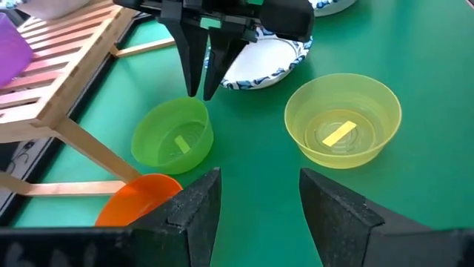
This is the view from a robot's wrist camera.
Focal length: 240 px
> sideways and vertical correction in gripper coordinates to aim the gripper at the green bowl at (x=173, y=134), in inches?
The in-plane displacement from the gripper axis to the green bowl at (x=173, y=134) amounts to 4.6 in left and 2.9 in down.
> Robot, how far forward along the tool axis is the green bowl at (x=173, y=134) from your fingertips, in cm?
27.2 cm from the fingertips.
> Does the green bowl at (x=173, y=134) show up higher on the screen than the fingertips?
Yes.
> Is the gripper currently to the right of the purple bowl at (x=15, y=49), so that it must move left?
Yes
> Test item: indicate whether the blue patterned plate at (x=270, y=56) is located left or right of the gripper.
Right, judging by the image.
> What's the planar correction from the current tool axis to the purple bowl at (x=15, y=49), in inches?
It's 10.4 in left and 2.2 in up in the gripper's frame.
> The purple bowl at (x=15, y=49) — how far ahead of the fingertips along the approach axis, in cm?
19.0 cm from the fingertips.
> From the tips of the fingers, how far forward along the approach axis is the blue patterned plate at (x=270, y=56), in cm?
36.6 cm ahead.
